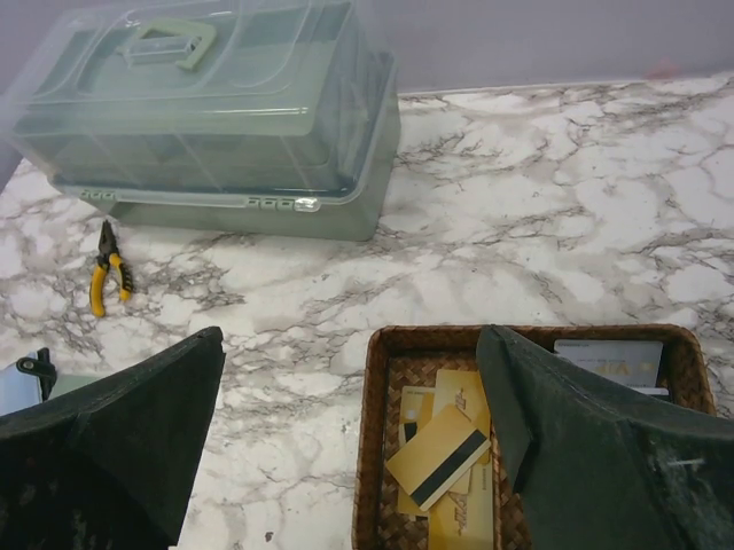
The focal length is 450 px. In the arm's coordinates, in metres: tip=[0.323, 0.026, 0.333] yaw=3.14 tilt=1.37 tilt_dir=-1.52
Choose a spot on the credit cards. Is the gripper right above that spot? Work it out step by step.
Credit cards: pixel (443, 452)
Where the gripper would land: (446, 452)
Offset right in the image ≈ -0.004 m
Offset up in the image ≈ 0.001 m
Image right, in the arm's axes = (cos(yaw), sin(yaw)) = (cos(3.14), sin(3.14)) = (-1.000, 0.002)
Image up, in the arm's axes = (-sin(yaw), cos(yaw)) = (-0.002, -1.000)
Move = offset right · image right + offset up · image up = -0.004 · (-1.000, 0.002) + 0.001 · (-0.002, -1.000) = (0.004, -0.001) m
Target = tip + move = (0.323, 0.026) + (0.004, -0.001) = (0.327, 0.025) m
Distance to move = √(0.004² + (-0.001)²) = 0.004 m
Lined up (within 0.02 m)? 0.004 < 0.02, so yes
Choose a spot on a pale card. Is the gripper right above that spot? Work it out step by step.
Pale card: pixel (607, 360)
Where the gripper would land: (446, 452)
Offset right in the image ≈ 0.149 m
Offset up in the image ≈ 0.067 m
Image right, in the arm's axes = (cos(yaw), sin(yaw)) = (cos(3.14), sin(3.14)) = (-1.000, 0.002)
Image up, in the arm's axes = (-sin(yaw), cos(yaw)) = (-0.002, -1.000)
Move = offset right · image right + offset up · image up = 0.149 · (-1.000, 0.002) + 0.067 · (-0.002, -1.000) = (-0.149, -0.067) m
Target = tip + move = (0.323, 0.026) + (-0.149, -0.067) = (0.174, -0.041) m
Distance to move = √((-0.149)² + (-0.067)²) = 0.163 m
Lined up (within 0.02 m)? 0.163 ≥ 0.02, so no
